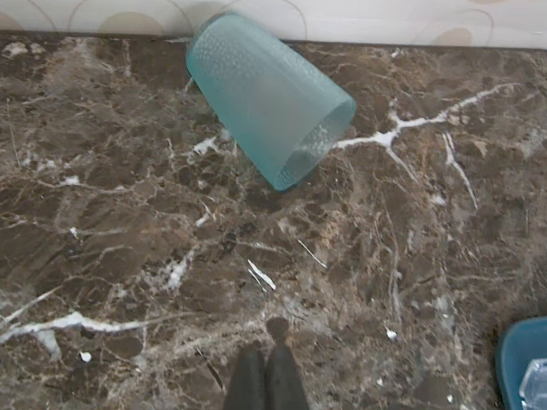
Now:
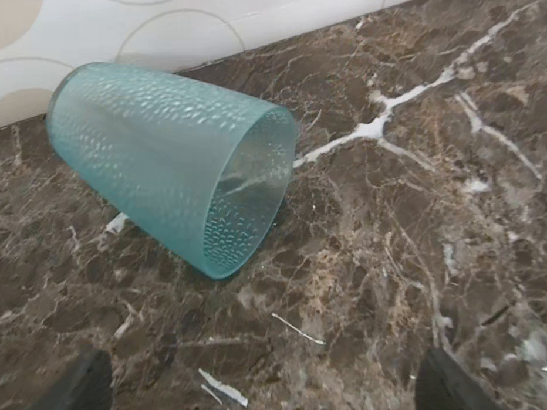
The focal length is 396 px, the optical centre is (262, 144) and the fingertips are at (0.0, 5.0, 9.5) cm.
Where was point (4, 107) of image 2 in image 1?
[115, 20]
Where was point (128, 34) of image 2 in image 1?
[232, 0]
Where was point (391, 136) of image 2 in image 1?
[395, 148]
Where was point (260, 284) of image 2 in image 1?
[293, 219]
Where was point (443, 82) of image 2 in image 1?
[438, 121]
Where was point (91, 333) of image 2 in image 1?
[180, 217]
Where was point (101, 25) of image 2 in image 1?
out of view
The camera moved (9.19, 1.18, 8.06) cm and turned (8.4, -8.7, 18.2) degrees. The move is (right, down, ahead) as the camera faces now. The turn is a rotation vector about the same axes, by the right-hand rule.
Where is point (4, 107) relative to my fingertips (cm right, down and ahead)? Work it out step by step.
Same point in image 1: (115, 20)
Lens distortion: small
With the camera's turn undone = (115, 20) rotated by (-8.4, 8.7, -18.2) degrees = (162, 123)
Parallax in x = 162 - 4 = 158 px
Pixels from centre = 162 - 262 = -100 px
Depth = (focal length · move right - pixels from centre · move ahead) / parallax = (396 · 9.19 - (-100) · 8.06) / 158 = (3639.24 - (-806)) / 158 = 4445.24 / 158 = 28.1 cm
Right of the camera = (x - centre x) · depth / focal length = (4 - 262) · 28.1 / 396 = -18.3 cm
Down from the camera = (y - centre y) · depth / focal length = (107 - 144) · 28.1 / 396 = -2.6 cm
From the fingertips = (right, down, depth) - fingertips = (-18.3, -2.6, 28.1) - (0.0, 5.0, 9.5) = (-18.3, -7.6, 18.6) cm
Between the fingers? no
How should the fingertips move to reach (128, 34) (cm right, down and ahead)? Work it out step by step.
Same point in image 1: (232, 0)
Lens distortion: small
With the camera's turn undone = (232, 0) rotated by (-8.4, 8.7, -18.2) degrees = (259, 69)
Parallax in x = 259 - 128 = 131 px
Pixels from centre = 259 - 262 = -3 px
Depth = (focal length · move right - pixels from centre · move ahead) / parallax = (396 · 9.19 - (-3) · 8.06) / 131 = (3639.24 - (-24.18)) / 131 = 3663.42 / 131 = 28.0 cm
Right of the camera ≈ -9.5 cm
Down from the camera ≈ -7.3 cm
From the fingertips = (right, down, depth) - fingertips = (-9.5, -7.3, 28.0) - (0.0, 5.0, 9.5) = (-9.5, -12.3, 18.5) cm
Between the fingers? no
